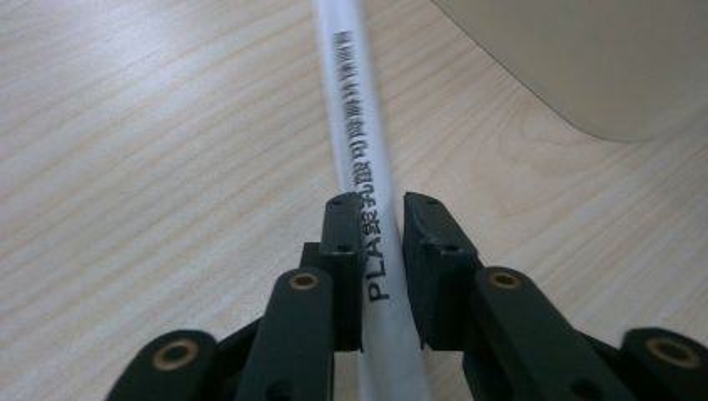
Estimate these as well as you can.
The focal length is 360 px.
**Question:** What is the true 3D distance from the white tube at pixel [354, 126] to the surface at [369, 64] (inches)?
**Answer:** 1.5in.

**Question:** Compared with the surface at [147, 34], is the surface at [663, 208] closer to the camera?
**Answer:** Yes.

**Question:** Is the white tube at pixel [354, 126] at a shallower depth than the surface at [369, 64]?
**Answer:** Yes.

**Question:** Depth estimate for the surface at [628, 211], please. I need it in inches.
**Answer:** 4.8in.

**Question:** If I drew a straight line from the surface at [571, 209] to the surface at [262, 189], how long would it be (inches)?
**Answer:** 4.1in.

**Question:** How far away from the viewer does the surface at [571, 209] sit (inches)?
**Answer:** 4.8in.

